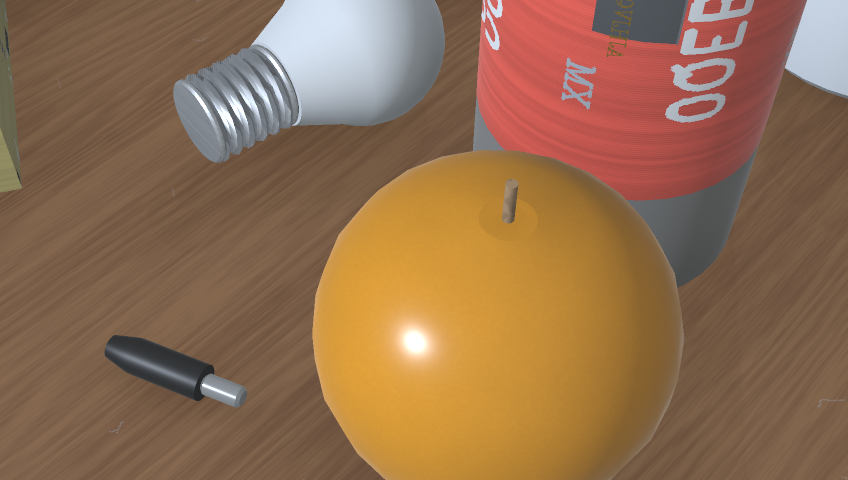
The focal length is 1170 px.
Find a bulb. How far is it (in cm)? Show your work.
Location: (315, 72)
Opposite edges: (174, 100), (444, 34)
Size in the image = sqrt((444 - 174)^2 + (100 - 34)^2) = 278 px
True size: about 7.9 cm
Distance = focal length * true size / size in the image = 1170 * 7.9 / 278 = 33.2 cm
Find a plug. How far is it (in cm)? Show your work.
Location: (172, 370)
Opposite edges: (107, 344), (245, 399)
Size in the image = sqrt((245 - 107)^2 + (399 - 344)^2) = 149 px
True size: about 3.9 cm
Distance = focal length * true size / size in the image = 1170 * 3.9 / 149 = 30.6 cm
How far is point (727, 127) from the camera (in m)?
0.272
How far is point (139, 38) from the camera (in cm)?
38.1
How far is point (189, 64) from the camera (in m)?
0.373
